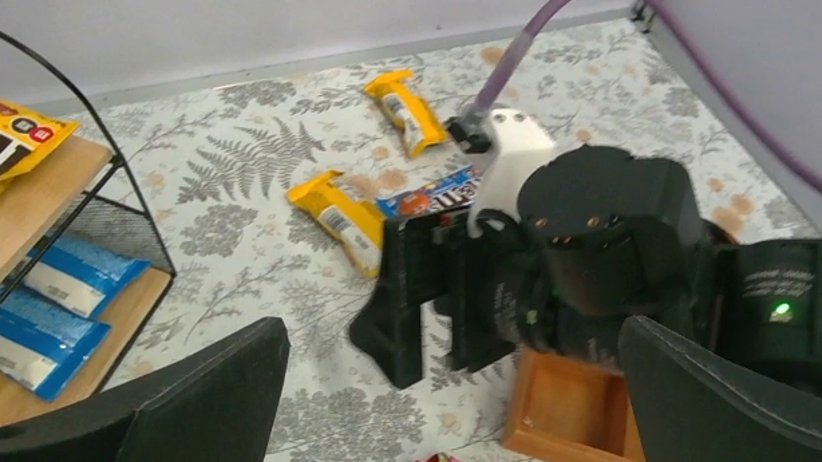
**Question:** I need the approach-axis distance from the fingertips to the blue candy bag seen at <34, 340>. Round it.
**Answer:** About 14 cm.

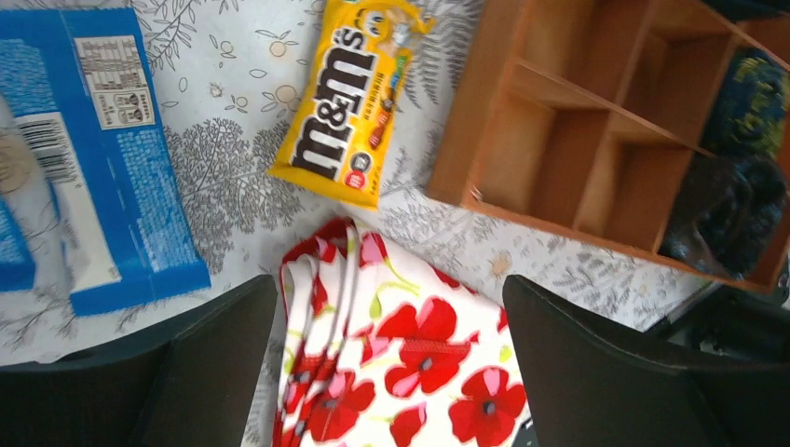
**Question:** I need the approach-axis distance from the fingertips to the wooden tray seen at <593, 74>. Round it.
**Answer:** About 18 cm.

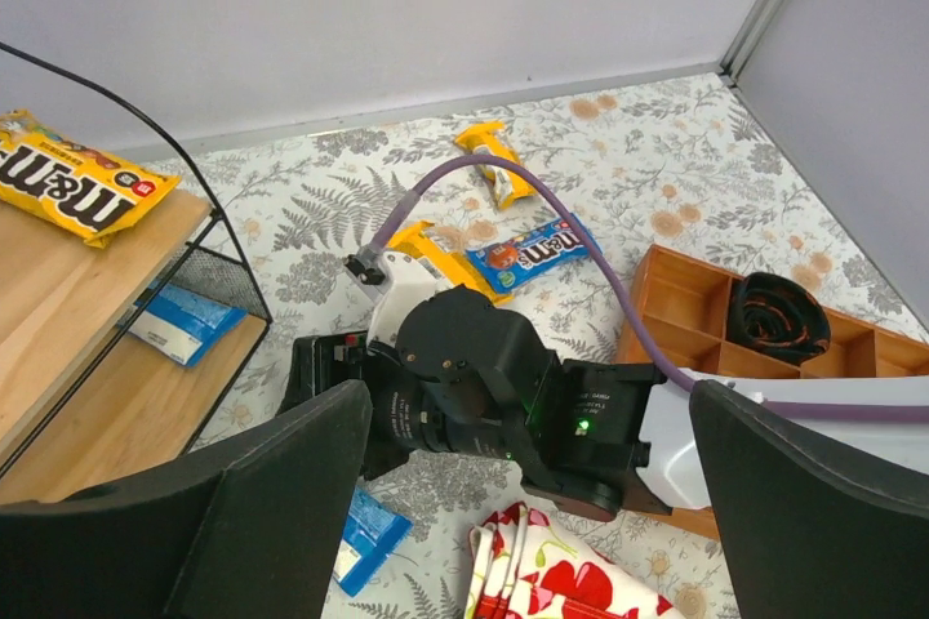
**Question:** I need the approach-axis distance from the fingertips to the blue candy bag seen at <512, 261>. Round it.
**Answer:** About 32 cm.

